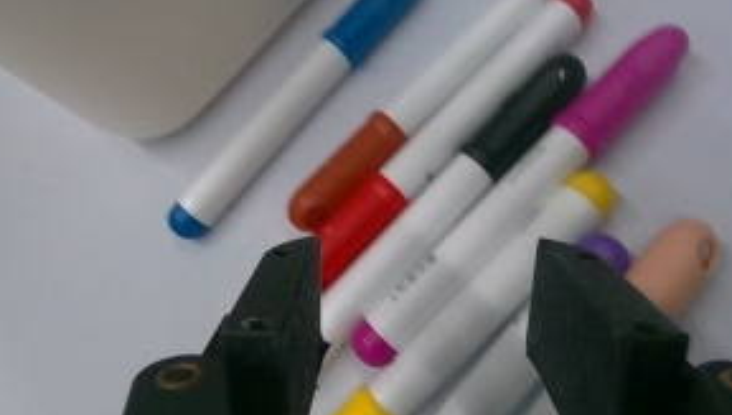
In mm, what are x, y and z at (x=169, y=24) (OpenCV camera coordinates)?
(-67, -62, 193)

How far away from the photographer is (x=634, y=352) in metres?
0.068

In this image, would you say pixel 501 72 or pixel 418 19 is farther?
pixel 418 19

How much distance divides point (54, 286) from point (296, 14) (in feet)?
0.497

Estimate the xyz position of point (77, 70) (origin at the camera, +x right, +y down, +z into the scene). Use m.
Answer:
(-0.096, -0.045, 0.187)

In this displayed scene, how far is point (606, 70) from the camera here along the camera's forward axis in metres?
0.171

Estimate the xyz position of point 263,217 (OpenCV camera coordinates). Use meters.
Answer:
(-0.038, 0.004, 0.206)

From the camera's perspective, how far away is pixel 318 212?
0.606ft

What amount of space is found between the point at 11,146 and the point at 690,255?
290 mm

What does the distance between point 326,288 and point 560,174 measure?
8.0 centimetres

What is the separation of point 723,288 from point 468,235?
70mm

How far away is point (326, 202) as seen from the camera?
0.603ft

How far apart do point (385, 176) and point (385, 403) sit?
0.070 m

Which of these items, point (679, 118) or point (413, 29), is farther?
point (413, 29)

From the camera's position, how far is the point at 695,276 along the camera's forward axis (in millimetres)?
140

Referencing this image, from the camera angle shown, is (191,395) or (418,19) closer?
(191,395)

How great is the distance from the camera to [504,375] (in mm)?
146

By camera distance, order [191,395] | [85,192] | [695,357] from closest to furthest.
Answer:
1. [191,395]
2. [695,357]
3. [85,192]

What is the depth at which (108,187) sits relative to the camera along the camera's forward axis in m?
0.238

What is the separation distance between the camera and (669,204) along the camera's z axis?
0.525 ft

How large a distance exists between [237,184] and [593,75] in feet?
0.425

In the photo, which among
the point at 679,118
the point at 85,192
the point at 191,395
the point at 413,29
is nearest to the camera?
the point at 191,395

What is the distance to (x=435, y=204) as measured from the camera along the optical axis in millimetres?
171
